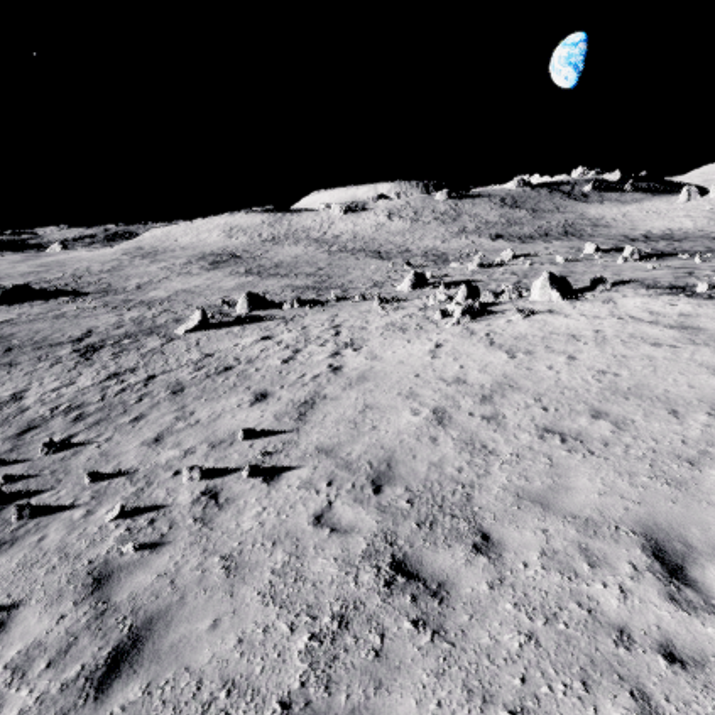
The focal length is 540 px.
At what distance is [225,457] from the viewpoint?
10737mm

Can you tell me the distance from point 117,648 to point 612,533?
5665mm

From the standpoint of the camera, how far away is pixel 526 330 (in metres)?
16.4

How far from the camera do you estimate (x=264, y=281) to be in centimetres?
5006

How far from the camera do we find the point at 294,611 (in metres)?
6.16

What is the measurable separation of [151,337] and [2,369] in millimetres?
6510

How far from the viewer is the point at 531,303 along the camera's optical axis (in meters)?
20.9

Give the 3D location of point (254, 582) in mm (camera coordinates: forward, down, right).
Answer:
(6762, 2677, -1224)

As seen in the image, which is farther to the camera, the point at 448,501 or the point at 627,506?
the point at 448,501

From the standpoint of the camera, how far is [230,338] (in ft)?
82.0

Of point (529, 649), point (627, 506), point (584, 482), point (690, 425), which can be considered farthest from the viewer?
point (690, 425)

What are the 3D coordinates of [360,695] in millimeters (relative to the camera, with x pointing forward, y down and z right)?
(4987, 2955, 42)

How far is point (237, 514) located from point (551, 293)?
51.3 ft

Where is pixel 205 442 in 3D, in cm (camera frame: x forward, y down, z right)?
(1176, 176, -320)

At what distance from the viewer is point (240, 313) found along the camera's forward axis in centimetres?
3346

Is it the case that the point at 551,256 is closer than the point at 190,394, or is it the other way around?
the point at 190,394

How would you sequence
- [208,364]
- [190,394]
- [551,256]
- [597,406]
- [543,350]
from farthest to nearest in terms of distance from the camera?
1. [551,256]
2. [208,364]
3. [190,394]
4. [543,350]
5. [597,406]

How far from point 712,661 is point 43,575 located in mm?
7849

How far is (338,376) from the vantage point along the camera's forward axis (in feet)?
50.0

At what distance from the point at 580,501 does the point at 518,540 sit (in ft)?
3.83

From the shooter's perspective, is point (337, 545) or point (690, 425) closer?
point (337, 545)

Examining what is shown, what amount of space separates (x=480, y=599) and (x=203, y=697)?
284 cm

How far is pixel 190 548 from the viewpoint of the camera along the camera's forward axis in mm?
7733
